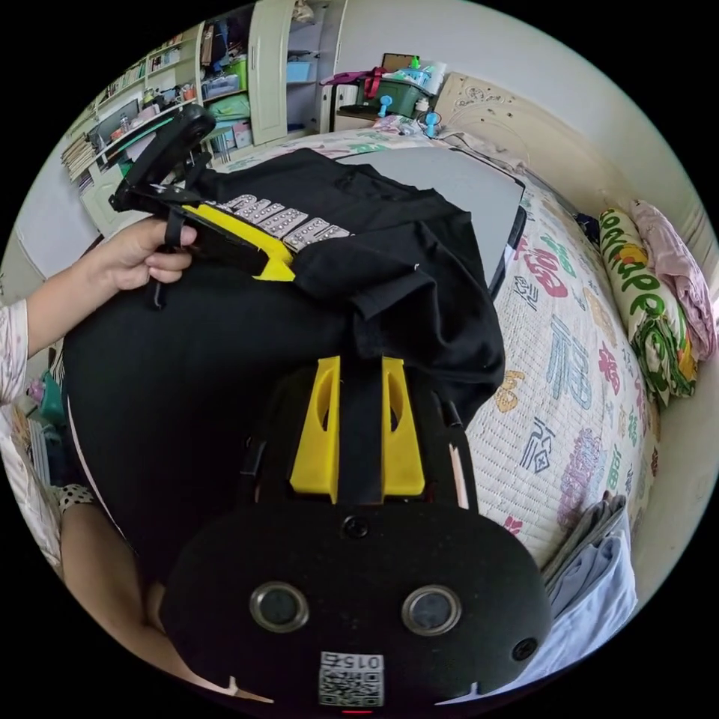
**If I'm looking through this camera, how far away is the spot at (270,207)?**
About 43.8 centimetres

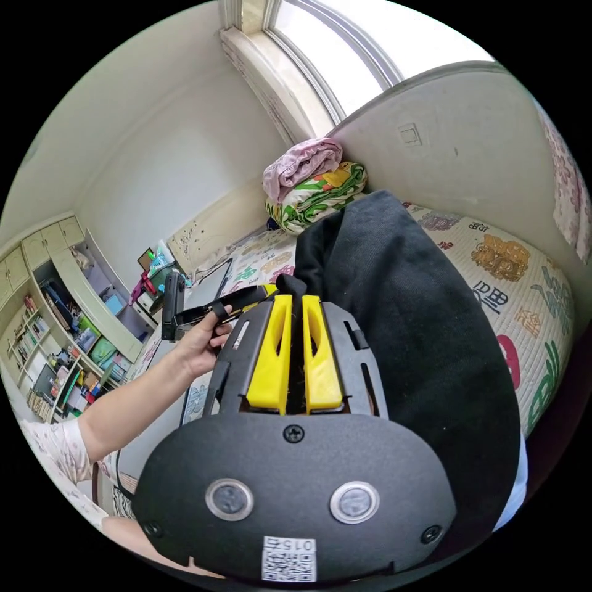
**If I'm looking through this camera, how far away is the spot at (279,456)?**
About 4.0 centimetres

